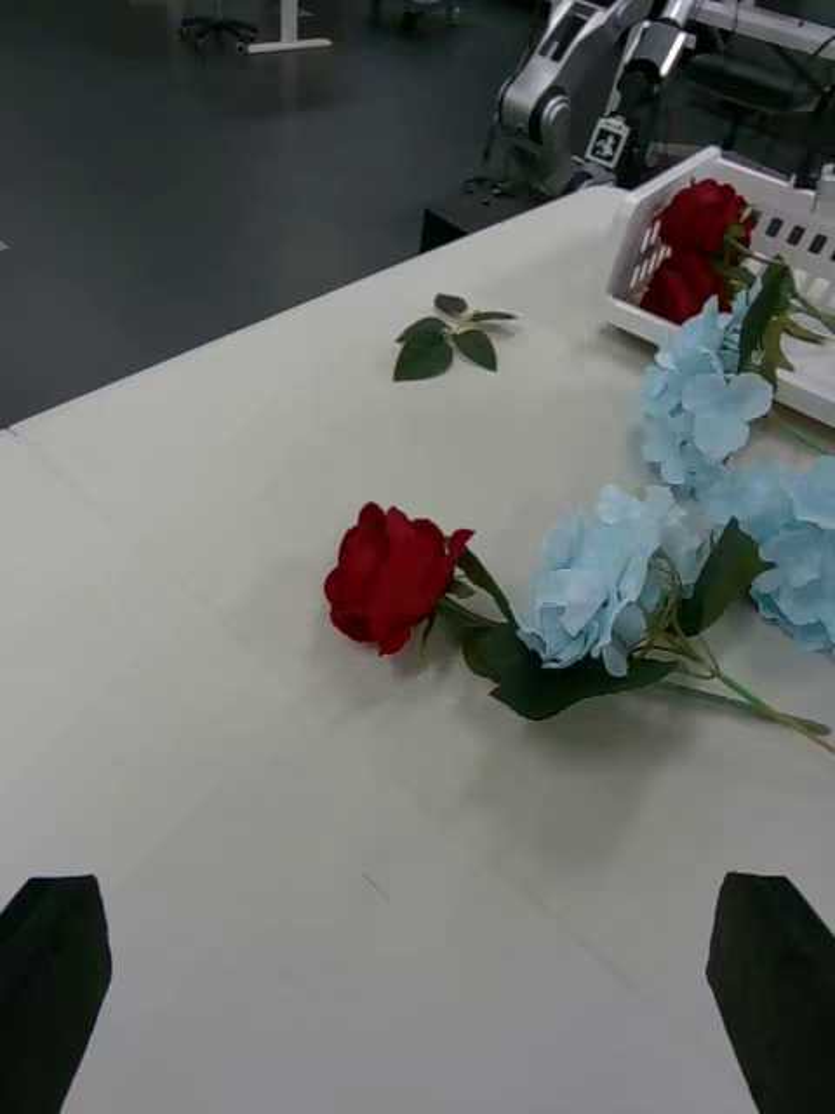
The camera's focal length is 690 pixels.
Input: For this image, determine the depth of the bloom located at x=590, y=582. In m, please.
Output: I'd say 0.342 metres.
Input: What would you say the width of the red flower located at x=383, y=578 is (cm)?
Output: I'd estimate 6.4 centimetres.
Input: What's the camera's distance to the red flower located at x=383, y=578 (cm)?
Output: It's roughly 36.7 centimetres from the lens.
